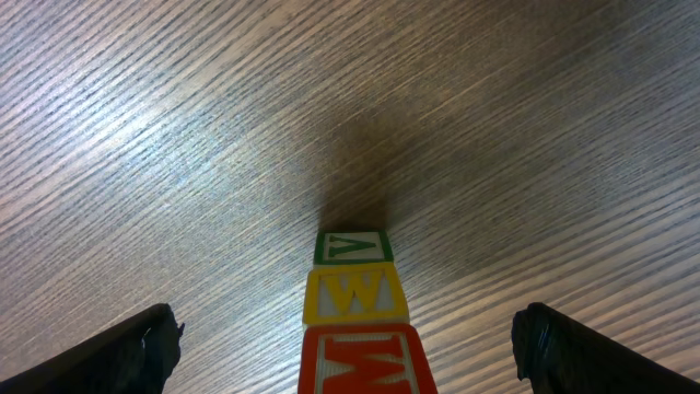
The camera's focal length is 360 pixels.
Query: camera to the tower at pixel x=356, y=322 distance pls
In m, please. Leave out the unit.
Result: 0.099
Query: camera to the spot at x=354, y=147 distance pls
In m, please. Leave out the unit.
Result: 0.142
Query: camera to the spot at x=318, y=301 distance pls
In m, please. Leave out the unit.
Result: 0.109
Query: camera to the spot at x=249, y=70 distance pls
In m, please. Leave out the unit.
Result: 0.132
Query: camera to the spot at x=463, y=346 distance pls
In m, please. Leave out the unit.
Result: 0.175
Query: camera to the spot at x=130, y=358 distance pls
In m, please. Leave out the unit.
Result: 0.076
